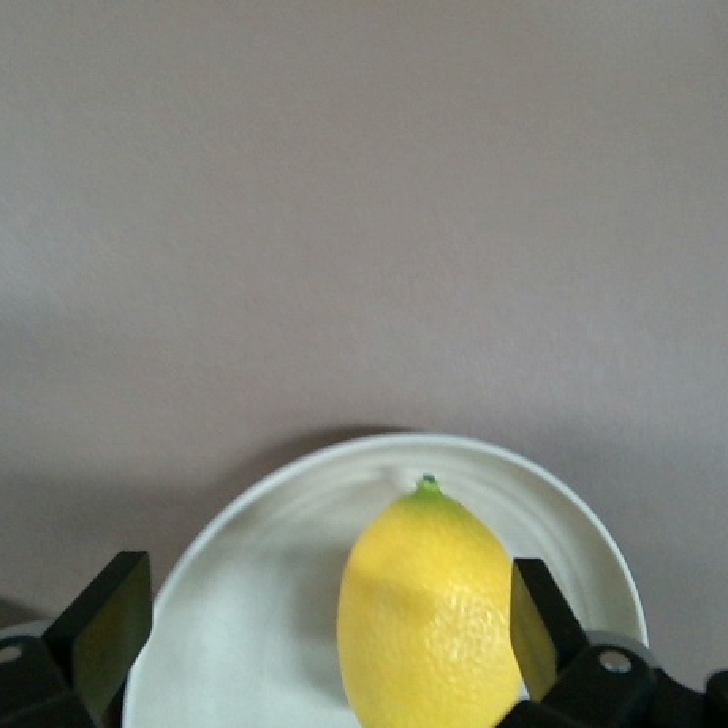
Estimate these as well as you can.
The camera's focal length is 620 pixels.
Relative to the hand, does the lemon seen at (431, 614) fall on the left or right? I'd say right.
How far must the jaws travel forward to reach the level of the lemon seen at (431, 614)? Approx. 0.014 metres.
